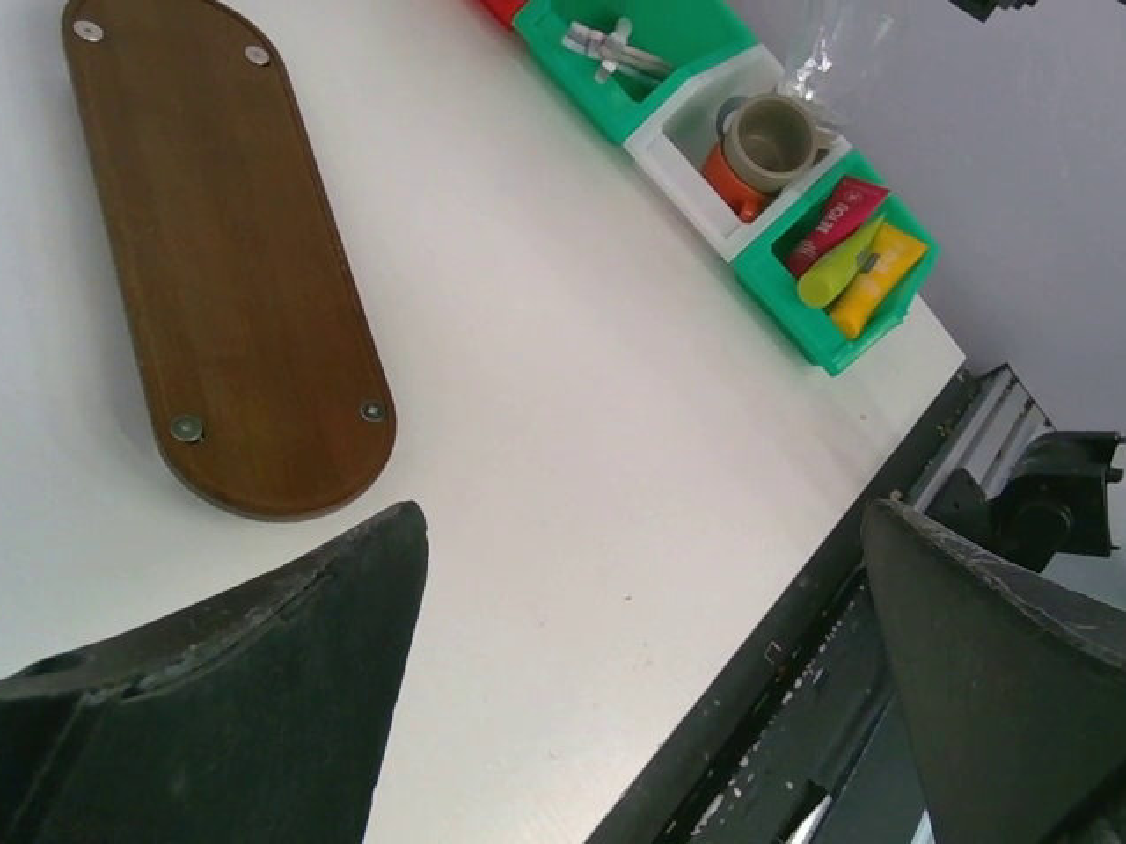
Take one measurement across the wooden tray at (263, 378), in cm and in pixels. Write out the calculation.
Actual span ~ 10.2 cm
Edges: (118, 275), (334, 223)
Span in pixels = sqrt((334 - 118)**2 + (275 - 223)**2) = 222 px
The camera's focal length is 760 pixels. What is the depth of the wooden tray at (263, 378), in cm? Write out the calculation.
Distance = focal length * actual span / span in pixels = 760 * 10.2 / 222 = 34.9 cm
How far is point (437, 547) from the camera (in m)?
0.380
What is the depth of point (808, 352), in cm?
61.2
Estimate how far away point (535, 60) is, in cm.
59.6
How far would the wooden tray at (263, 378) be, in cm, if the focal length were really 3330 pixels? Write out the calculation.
Distance = focal length * actual span / span in pixels = 3330 * 10.2 / 222 = 153.0 cm
